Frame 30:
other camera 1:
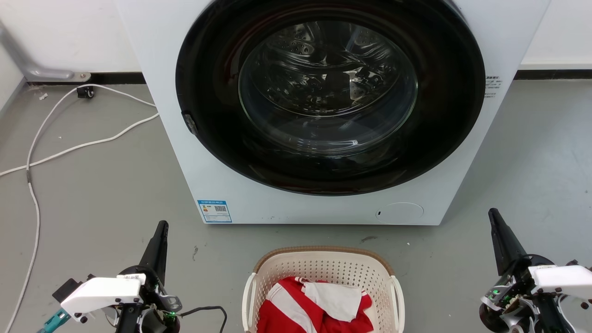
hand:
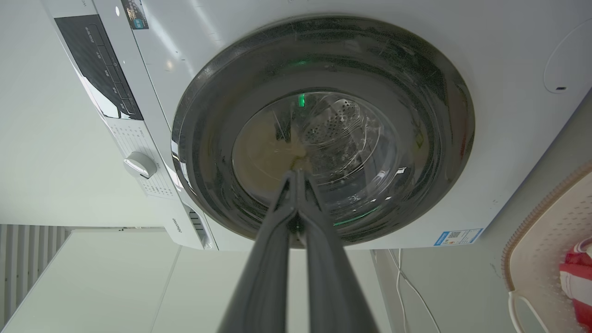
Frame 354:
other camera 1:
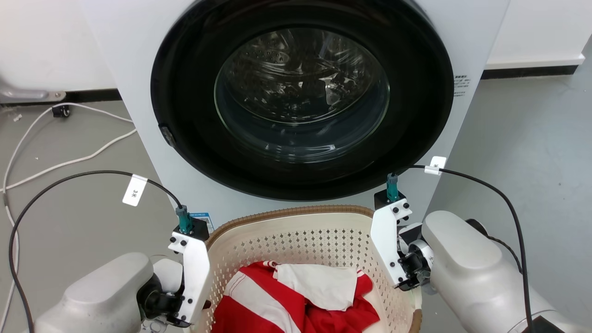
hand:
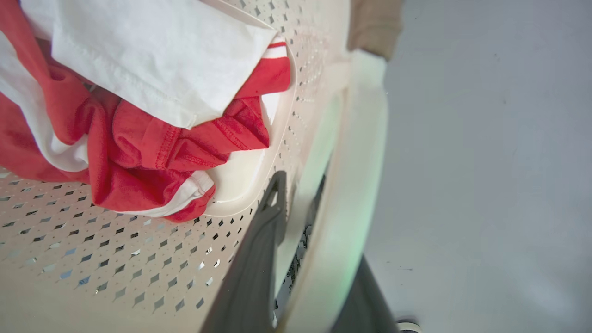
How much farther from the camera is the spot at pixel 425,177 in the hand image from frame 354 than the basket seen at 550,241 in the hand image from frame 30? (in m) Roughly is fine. 0.14m
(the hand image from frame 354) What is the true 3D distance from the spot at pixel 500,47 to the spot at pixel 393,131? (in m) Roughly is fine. Roughly 0.25m
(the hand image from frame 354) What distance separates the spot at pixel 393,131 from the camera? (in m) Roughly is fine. Roughly 0.47m
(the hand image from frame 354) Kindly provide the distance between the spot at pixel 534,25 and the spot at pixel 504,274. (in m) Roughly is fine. Roughly 0.55m
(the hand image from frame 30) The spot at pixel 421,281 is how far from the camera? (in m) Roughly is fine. Roughly 0.98m
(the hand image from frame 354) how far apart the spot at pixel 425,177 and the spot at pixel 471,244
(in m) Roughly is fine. Roughly 0.20m
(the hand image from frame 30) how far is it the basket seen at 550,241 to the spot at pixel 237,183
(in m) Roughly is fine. Roughly 0.54m
